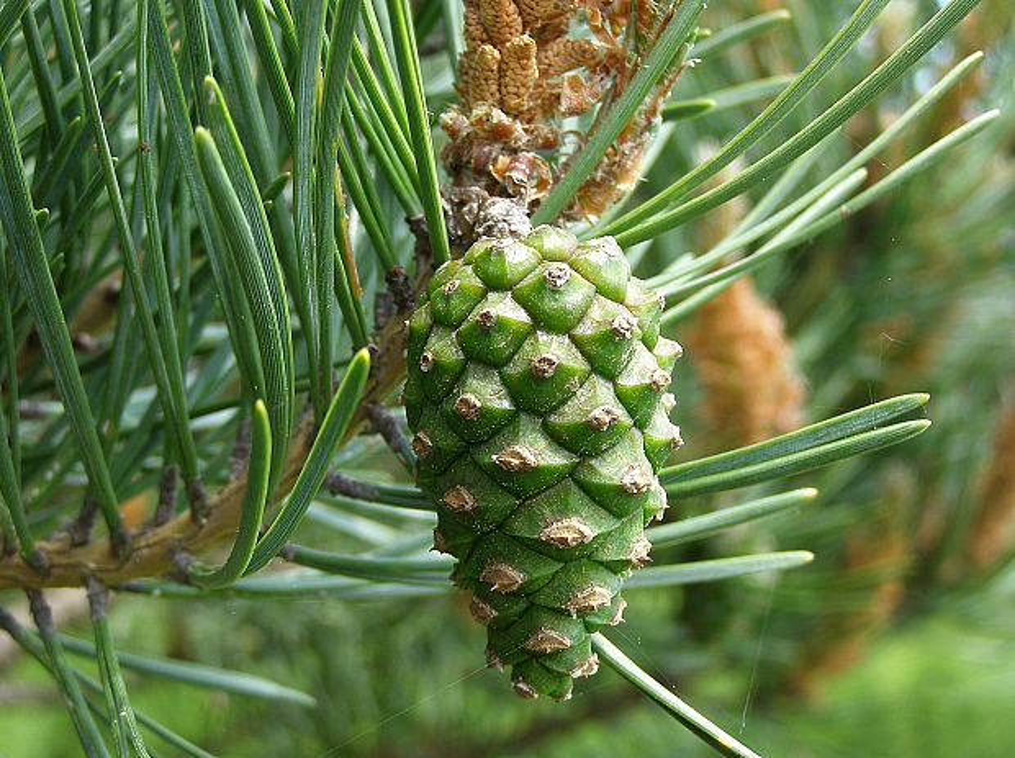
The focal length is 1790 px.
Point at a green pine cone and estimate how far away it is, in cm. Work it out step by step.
Position in the image: (542, 439)
Edge pixels: (536, 230), (549, 694)
Apparent span = sqrt((549 - 536)^2 + (694 - 230)^2) = 464 px
Actual span: about 4.4 cm
Distance from the camera = focal length * actual span / apparent span = 1790 * 4.4 / 464 = 17.0 cm
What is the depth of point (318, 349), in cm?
17.9
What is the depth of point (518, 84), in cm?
18.0
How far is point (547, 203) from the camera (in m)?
0.179
